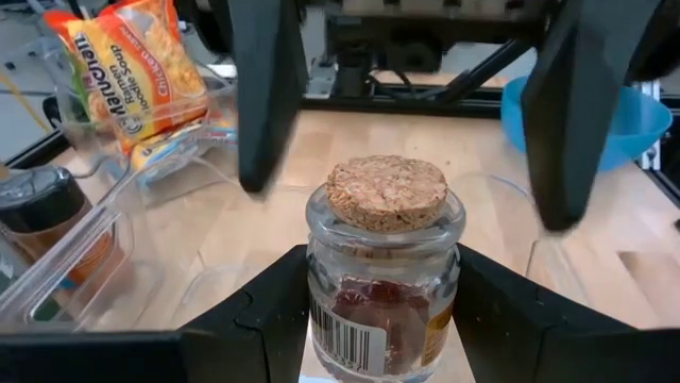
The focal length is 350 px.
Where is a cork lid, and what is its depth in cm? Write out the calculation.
Position in the image: (387, 192)
Endpoints: (327, 194), (447, 194)
Span in the image = 447 - 327 = 120 px
True span: about 2.7 cm
Distance = focal length * true span / span in the image = 350 * 2.7 / 120 = 7.9 cm
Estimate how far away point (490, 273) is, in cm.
8.1
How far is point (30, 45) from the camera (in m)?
3.245
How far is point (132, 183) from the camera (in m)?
0.229
